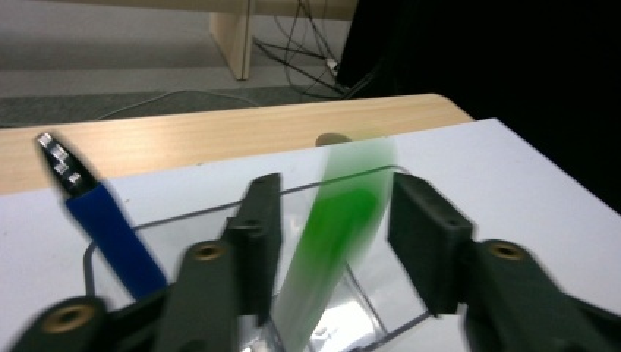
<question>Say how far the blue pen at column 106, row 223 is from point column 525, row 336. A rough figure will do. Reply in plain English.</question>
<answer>A straight line from the blue pen at column 106, row 223 to point column 525, row 336 would be 94 mm long.</answer>
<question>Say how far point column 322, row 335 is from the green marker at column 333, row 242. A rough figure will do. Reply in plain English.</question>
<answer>A straight line from point column 322, row 335 to the green marker at column 333, row 242 would be 121 mm long.</answer>
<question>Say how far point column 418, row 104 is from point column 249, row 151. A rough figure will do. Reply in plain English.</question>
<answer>A straight line from point column 418, row 104 to point column 249, row 151 would be 275 mm long.</answer>
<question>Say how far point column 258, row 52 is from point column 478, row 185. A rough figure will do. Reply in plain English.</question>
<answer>A straight line from point column 258, row 52 to point column 478, row 185 would be 1853 mm long.</answer>
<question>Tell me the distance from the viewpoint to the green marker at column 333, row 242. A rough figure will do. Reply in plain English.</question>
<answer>From where the picture was taken, the green marker at column 333, row 242 is about 92 mm away.</answer>
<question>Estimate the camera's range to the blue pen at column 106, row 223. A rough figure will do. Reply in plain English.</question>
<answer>The blue pen at column 106, row 223 has a depth from the camera of 84 mm.</answer>
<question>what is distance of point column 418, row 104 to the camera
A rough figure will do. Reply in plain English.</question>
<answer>Point column 418, row 104 appears at a camera distance of 465 mm.</answer>
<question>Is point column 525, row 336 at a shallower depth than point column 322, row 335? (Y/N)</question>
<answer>Y.</answer>
